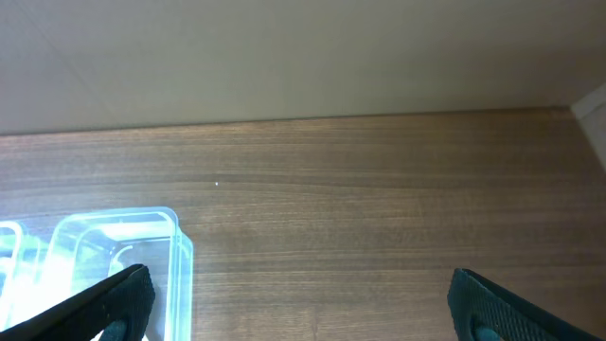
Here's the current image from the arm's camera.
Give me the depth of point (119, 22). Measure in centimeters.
32.2
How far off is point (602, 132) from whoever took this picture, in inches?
19.7
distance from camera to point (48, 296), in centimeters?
38.5
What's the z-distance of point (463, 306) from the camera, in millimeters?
87
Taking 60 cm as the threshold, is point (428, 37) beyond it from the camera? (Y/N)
N.
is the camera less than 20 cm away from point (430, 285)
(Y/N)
N.
